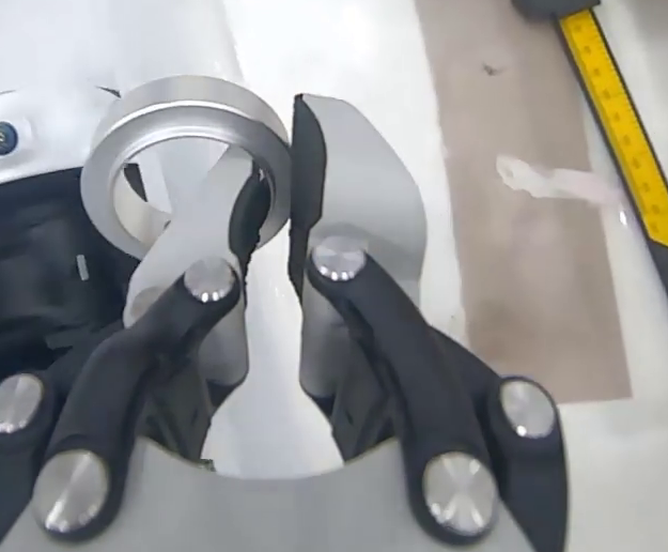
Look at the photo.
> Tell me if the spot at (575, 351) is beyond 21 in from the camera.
No.
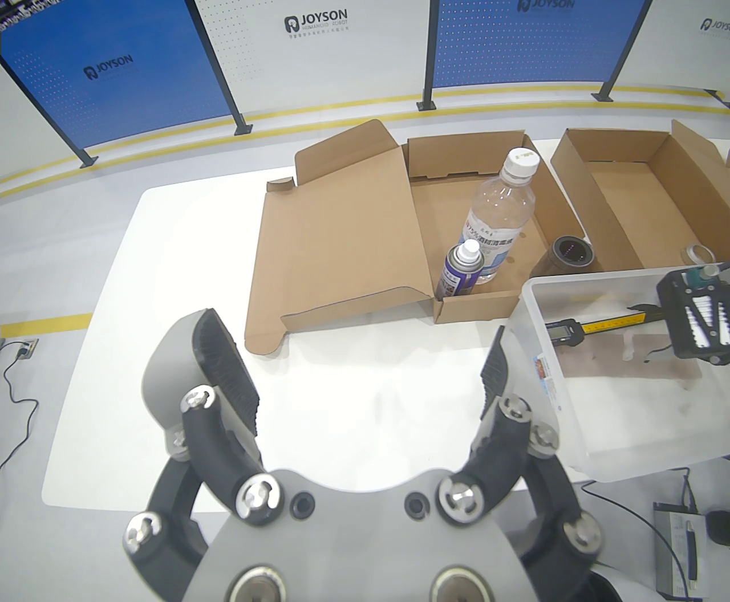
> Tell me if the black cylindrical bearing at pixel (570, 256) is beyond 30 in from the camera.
No.
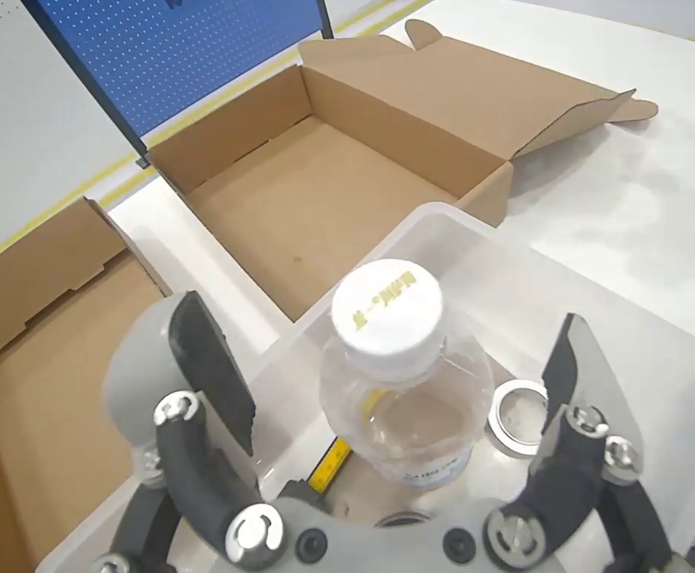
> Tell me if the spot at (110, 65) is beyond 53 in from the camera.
Yes.
